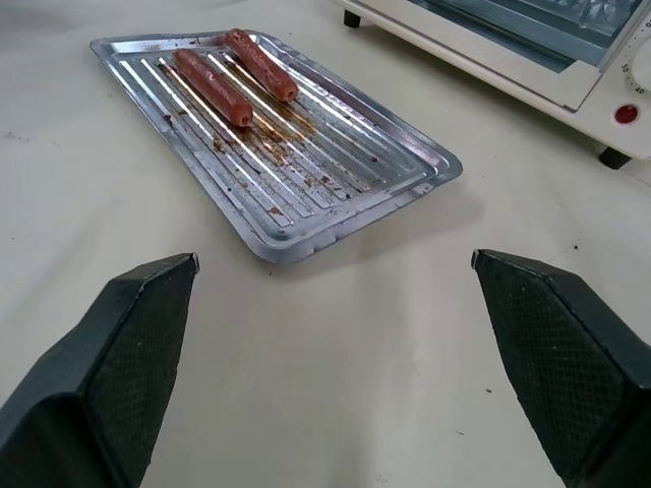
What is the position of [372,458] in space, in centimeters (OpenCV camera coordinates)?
(1.8, 7.3, 13.5)

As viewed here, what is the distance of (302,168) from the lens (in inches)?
9.23

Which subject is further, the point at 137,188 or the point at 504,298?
the point at 137,188

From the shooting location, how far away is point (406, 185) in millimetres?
242

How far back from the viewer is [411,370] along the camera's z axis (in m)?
0.160

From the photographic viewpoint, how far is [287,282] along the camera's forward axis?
0.601 ft

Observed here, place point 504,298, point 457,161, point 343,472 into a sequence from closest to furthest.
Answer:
point 504,298 < point 343,472 < point 457,161

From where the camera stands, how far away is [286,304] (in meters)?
0.175

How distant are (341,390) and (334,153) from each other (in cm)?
15.2

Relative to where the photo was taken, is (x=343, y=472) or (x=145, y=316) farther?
(x=343, y=472)

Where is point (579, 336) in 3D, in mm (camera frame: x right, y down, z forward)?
(42, 15, 64)

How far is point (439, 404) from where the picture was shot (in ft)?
0.495

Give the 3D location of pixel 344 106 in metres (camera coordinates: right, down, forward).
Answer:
(0.018, -0.101, 0.294)

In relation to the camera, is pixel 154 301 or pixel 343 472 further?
pixel 343 472

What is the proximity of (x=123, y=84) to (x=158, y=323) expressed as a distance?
221 millimetres

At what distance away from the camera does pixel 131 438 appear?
65 mm

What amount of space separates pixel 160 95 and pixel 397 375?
0.218 meters

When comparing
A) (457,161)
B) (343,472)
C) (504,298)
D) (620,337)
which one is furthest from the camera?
(457,161)

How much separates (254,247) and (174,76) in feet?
0.528

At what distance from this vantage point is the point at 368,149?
0.264 meters

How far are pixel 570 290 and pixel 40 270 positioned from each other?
0.178 m

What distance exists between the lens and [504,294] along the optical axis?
0.089 meters

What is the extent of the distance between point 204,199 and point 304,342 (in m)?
0.091
